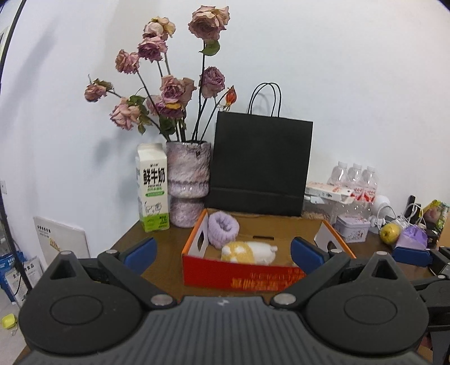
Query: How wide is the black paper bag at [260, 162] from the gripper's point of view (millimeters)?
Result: Around 252 millimeters
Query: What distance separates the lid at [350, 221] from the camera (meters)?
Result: Around 0.548 meters
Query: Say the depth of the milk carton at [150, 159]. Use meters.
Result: Around 0.506 meters
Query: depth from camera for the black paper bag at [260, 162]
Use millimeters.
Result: Around 537 millimeters
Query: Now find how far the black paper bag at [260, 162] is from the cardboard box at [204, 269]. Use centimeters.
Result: Around 31.1 centimeters
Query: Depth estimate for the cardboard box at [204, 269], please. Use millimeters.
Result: Around 340 millimeters
